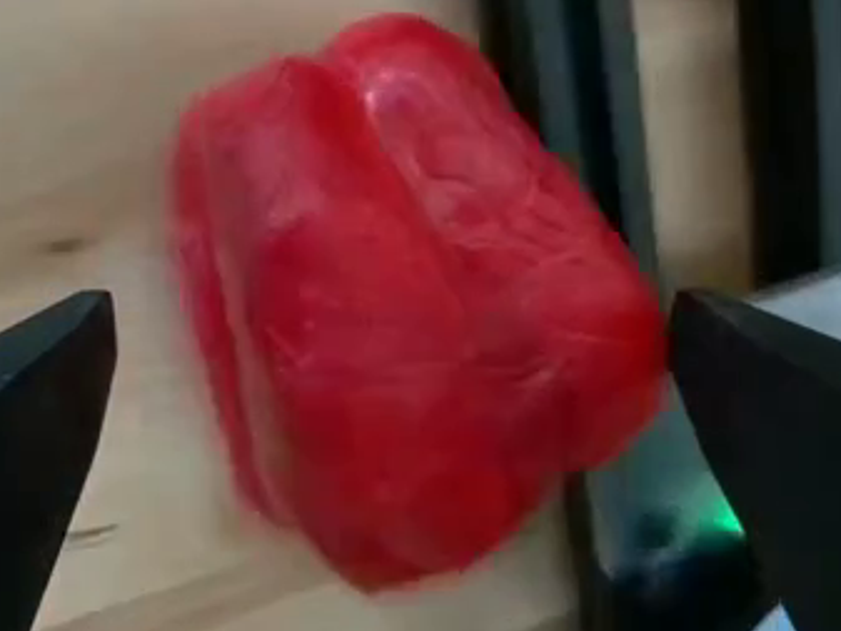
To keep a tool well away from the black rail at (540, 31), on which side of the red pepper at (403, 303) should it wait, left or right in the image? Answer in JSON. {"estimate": "left"}
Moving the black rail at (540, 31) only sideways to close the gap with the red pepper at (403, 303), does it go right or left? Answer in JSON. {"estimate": "left"}
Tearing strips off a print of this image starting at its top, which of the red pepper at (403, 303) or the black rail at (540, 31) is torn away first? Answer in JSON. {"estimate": "the black rail"}
